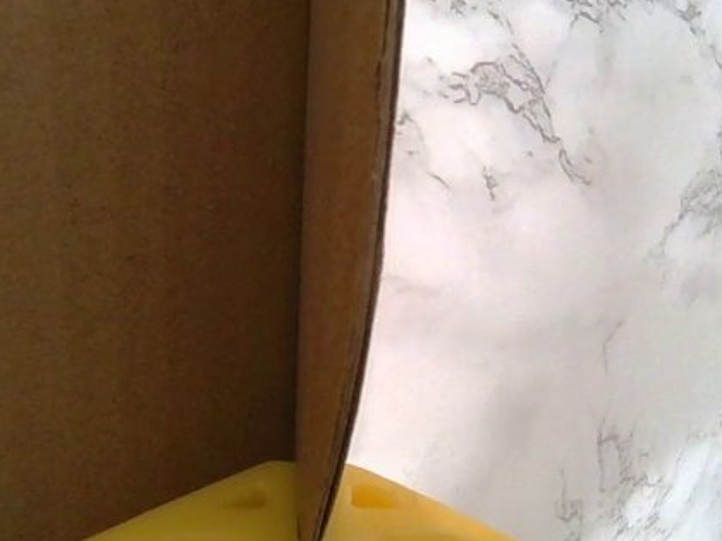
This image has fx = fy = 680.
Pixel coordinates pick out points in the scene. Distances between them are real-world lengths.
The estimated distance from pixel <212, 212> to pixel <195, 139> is 1.0 cm.
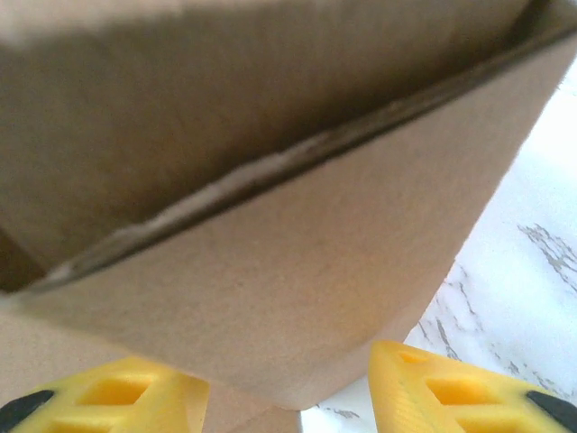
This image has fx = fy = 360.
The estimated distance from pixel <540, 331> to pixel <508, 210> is 6.8 cm.
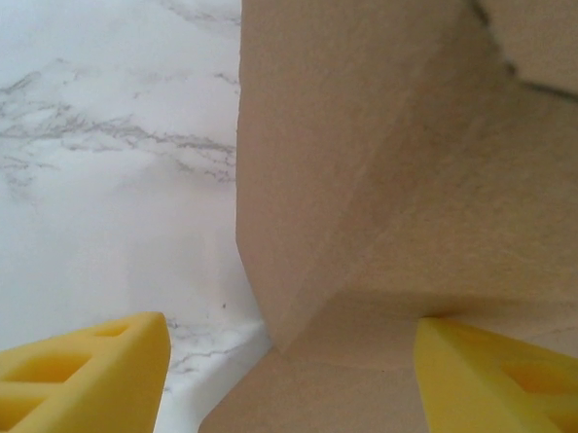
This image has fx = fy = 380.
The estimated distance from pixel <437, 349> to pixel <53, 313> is 17.7 cm.
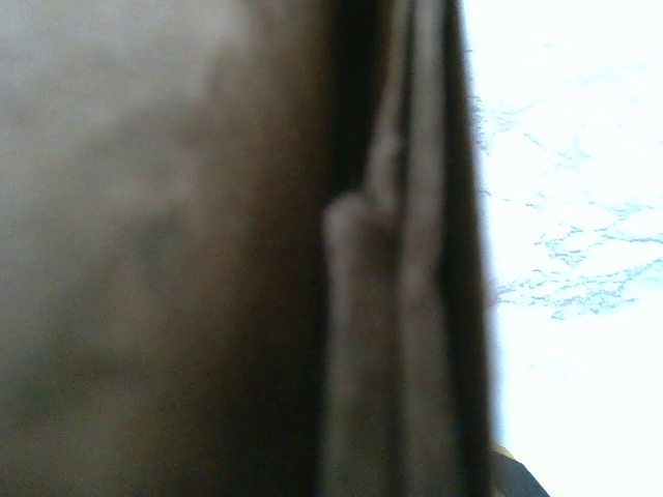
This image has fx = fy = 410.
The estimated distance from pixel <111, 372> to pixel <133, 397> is 1.3 cm.
